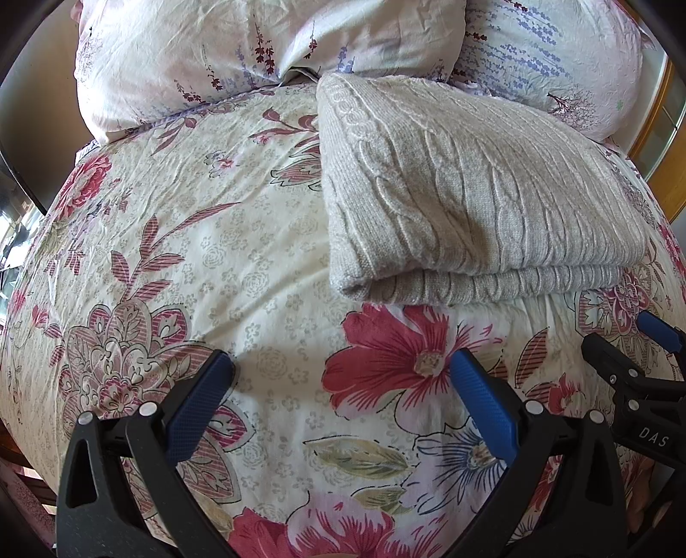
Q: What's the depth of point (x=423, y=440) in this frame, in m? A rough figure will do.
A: 0.09 metres
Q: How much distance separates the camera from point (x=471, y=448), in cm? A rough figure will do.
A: 8 centimetres
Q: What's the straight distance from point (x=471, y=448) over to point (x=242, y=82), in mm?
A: 364 millimetres
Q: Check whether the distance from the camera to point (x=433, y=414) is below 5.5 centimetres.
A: no
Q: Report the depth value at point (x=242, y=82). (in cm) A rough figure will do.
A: 22 centimetres
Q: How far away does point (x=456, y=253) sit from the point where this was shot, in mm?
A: 94 millimetres
